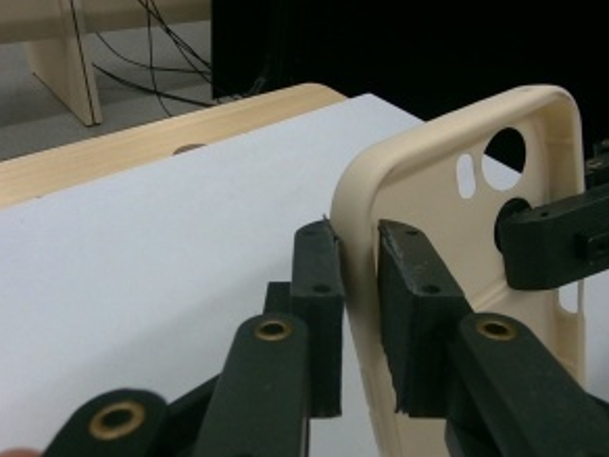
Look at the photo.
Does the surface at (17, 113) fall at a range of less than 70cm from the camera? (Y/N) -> N.
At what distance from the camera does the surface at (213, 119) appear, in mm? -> 526mm.
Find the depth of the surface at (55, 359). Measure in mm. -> 254mm.
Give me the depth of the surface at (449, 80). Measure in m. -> 1.055m.
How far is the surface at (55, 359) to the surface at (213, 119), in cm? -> 33.9cm.
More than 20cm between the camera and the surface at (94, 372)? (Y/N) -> Y.
